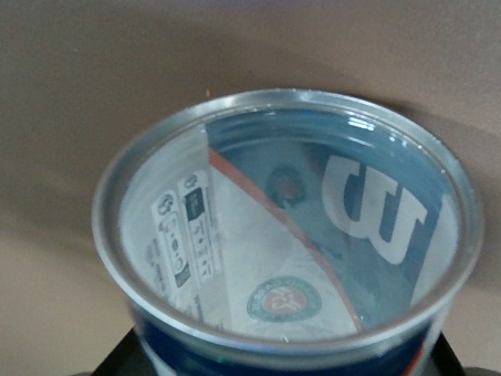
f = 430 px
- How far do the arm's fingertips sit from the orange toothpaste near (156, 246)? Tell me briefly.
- I don't see the orange toothpaste anywhere in the frame.
